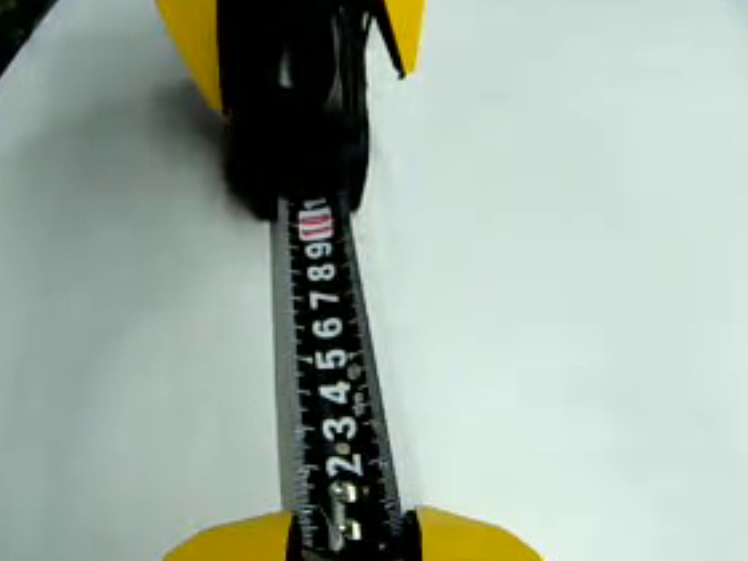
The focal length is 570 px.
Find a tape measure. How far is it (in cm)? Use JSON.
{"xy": [343, 495], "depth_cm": 12.0}
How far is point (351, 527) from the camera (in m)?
0.114
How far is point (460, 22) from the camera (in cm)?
30.2
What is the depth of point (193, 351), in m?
0.166
